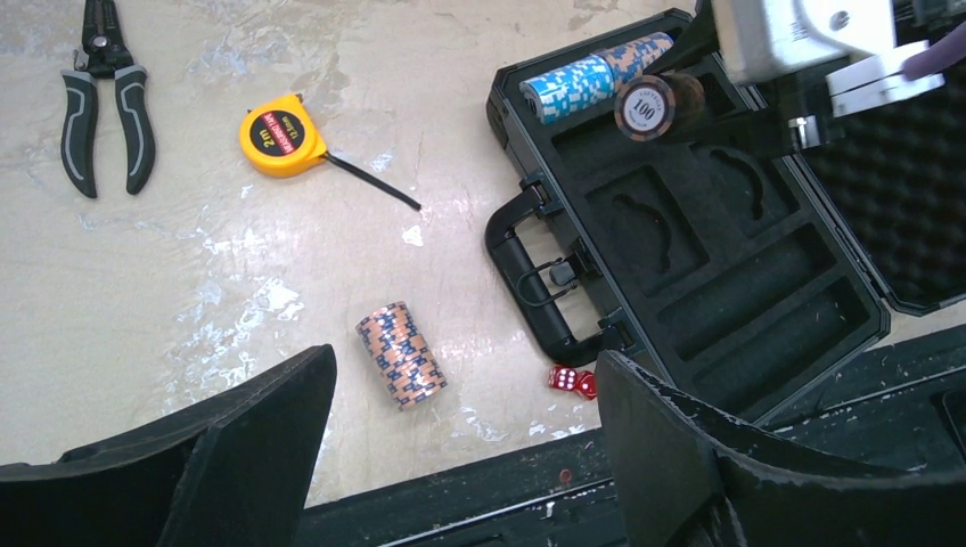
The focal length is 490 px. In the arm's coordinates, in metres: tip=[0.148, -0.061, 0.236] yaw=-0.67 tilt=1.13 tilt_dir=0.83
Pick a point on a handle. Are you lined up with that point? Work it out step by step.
Handle: at (129, 76)
Where the gripper would land if lowered straight down: (430, 392)
Gap right in the picture ≈ -0.241 m
Gap up in the picture ≈ 0.233 m
Picture right, in the arm's axes = (cos(yaw), sin(yaw)) = (cos(-0.67), sin(-0.67)) = (0.784, -0.621)
Picture up, in the arm's axes = (-sin(yaw), cos(yaw)) = (0.621, 0.784)
Move = gap right * picture right + gap up * picture up = -0.241 * (0.784, -0.621) + 0.233 * (0.621, 0.784) = (-0.044, 0.332) m
New position = tip + move = (0.148, -0.061) + (-0.044, 0.332) = (0.104, 0.271) m
Distance to move = sqrt((-0.044)^2 + 0.332^2) = 0.335 m
Lined up (within 0.02 m)? 0.335 >= 0.02, so no
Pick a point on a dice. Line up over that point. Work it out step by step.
Dice: at (569, 381)
Where the gripper would land if lowered straight down: (430, 392)
Gap right in the picture ≈ 0.106 m
Gap up in the picture ≈ 0.011 m
Picture right, in the arm's axes = (cos(yaw), sin(yaw)) = (cos(-0.67), sin(-0.67)) = (0.784, -0.621)
Picture up, in the arm's axes = (-sin(yaw), cos(yaw)) = (0.621, 0.784)
Move = gap right * picture right + gap up * picture up = 0.106 * (0.784, -0.621) + 0.011 * (0.621, 0.784) = (0.090, -0.057) m
New position = tip + move = (0.148, -0.061) + (0.090, -0.057) = (0.238, -0.118) m
Distance to move = sqrt(0.090^2 + (-0.057)^2) = 0.107 m
Lined up already (within 0.02 m)? 0.107 >= 0.02, so no
